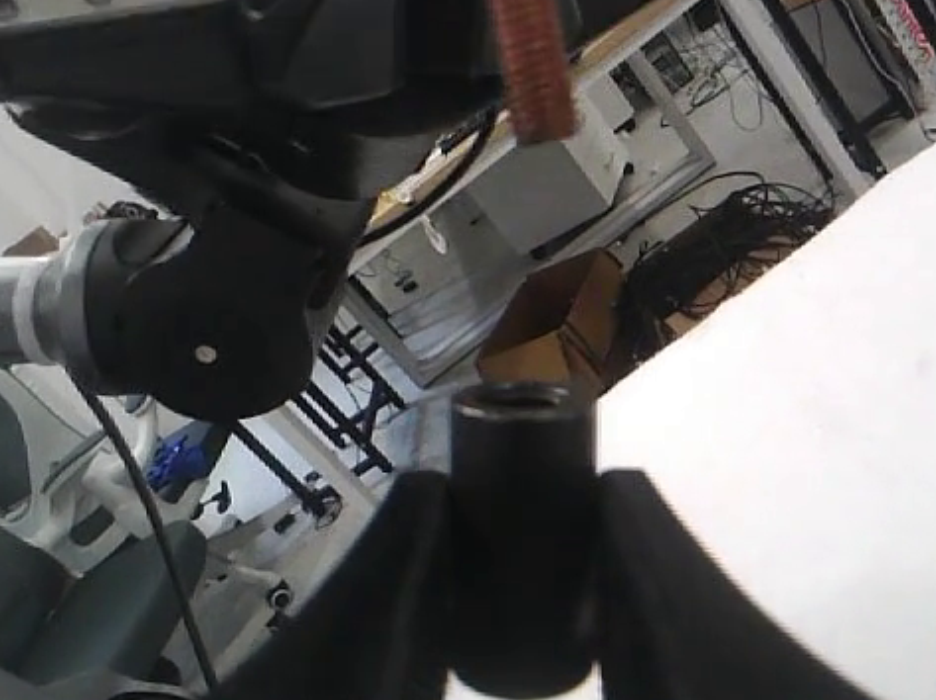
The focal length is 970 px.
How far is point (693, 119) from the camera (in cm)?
334.1
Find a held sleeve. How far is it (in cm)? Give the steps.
Location: (523, 552)
Opposite edges: (524, 382), (524, 699)
Apparent size = 699 - 382 = 317 px
Real size ≈ 3.4 cm
Depth = focal length × real size / apparent size = 970 × 3.4 / 317 = 10.4 cm
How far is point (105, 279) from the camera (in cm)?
26.7
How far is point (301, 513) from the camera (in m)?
2.820
